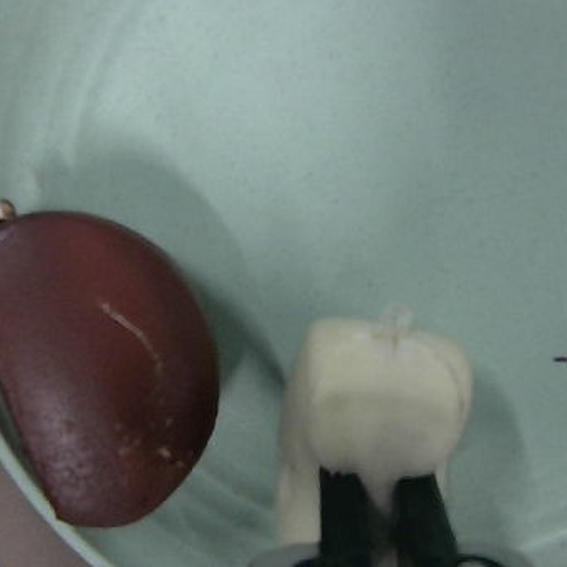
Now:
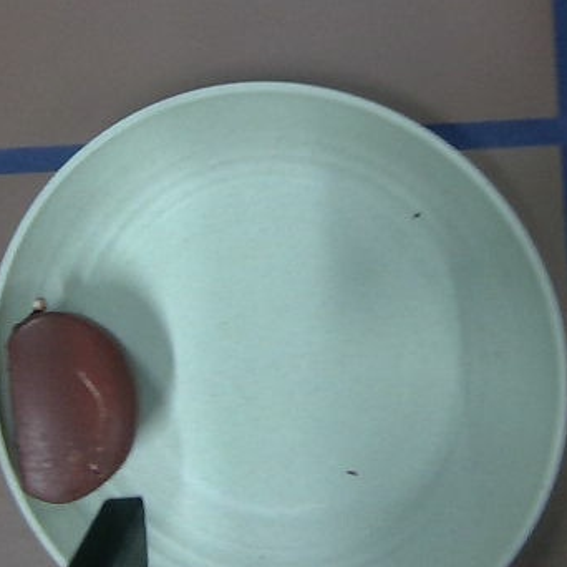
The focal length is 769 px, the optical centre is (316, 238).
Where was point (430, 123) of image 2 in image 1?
out of view
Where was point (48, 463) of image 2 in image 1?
[88, 466]
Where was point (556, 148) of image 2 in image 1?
out of view
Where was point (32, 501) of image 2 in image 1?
[77, 527]
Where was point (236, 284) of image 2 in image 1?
[312, 108]
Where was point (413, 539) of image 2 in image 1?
out of view
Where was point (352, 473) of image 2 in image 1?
[561, 359]
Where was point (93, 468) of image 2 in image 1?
[165, 455]
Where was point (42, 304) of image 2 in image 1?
[7, 209]
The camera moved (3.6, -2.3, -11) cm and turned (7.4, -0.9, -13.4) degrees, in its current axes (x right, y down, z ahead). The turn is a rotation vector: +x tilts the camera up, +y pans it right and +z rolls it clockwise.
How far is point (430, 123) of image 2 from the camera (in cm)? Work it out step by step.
Match in image 1: out of view, so can't triangulate
Estimated depth ≈ 28.0 cm
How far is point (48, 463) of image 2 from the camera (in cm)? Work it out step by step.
Match in image 1: (88, 466)
Lens distortion: small
With the camera's turn undone = (88, 466) rotated by (-7.4, 0.9, 13.4) degrees = (31, 515)
Disparity in y = 515 - 463 = 52 px
Pixels from centre = 515 - 238 = 277 px
Depth = (focal length * move down - pixels from centre * move ahead) / disparity = (769 * (-2.3) - 277 * (-11)) / 52 = (-1768.7 - (-3047)) / 52 = 1278.3 / 52 = 24.6 cm
